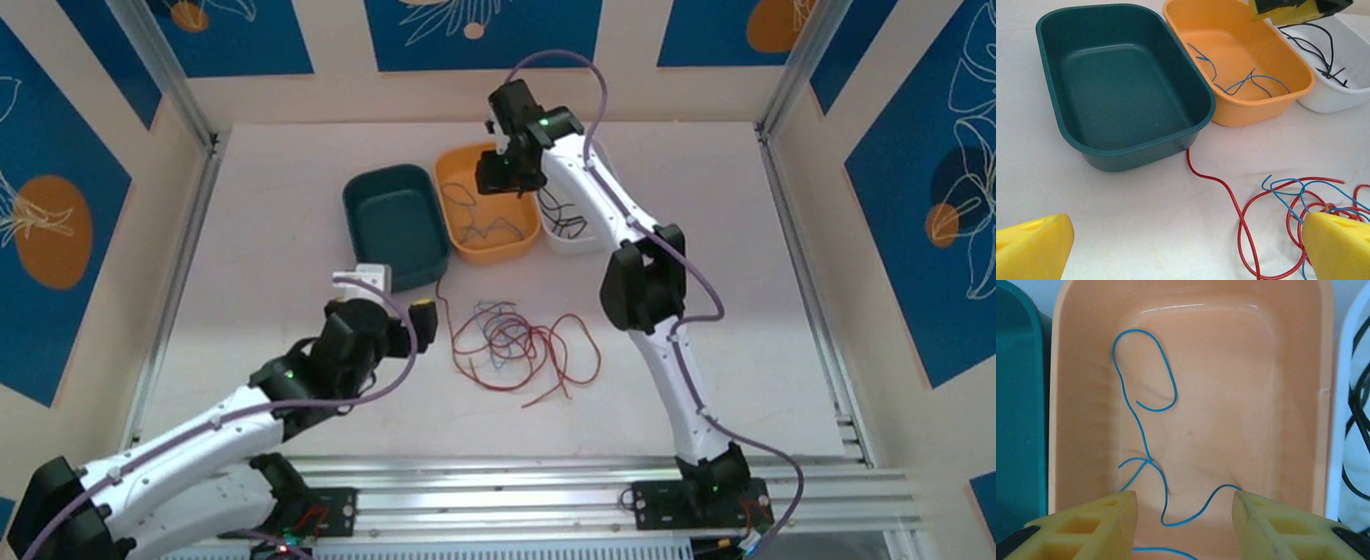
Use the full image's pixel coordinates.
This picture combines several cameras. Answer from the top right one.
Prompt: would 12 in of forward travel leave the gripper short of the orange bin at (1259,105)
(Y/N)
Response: N

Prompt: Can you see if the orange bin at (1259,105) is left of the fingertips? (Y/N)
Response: N

